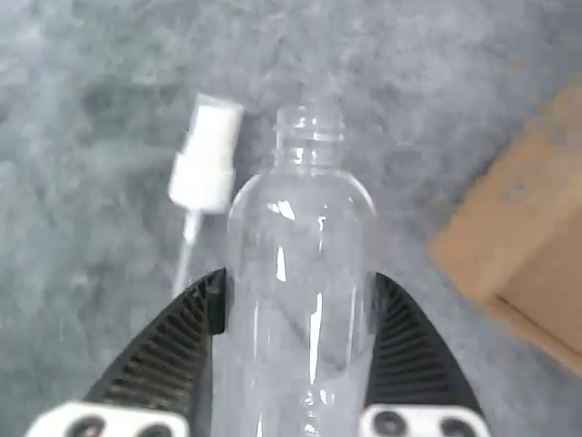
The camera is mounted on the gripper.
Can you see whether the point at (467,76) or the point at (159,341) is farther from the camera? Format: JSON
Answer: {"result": "point at (467,76)"}
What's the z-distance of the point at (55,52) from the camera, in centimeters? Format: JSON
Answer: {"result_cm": 15.1}
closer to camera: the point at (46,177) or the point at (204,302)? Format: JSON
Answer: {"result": "point at (204,302)"}
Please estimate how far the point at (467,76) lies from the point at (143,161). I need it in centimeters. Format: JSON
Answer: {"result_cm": 12.9}
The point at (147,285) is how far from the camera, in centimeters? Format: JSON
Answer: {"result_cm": 17.8}
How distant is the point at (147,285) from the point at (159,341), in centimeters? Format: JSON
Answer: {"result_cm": 9.0}
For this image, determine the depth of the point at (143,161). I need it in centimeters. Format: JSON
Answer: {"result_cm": 16.3}
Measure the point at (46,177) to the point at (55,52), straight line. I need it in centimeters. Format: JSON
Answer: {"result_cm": 4.8}
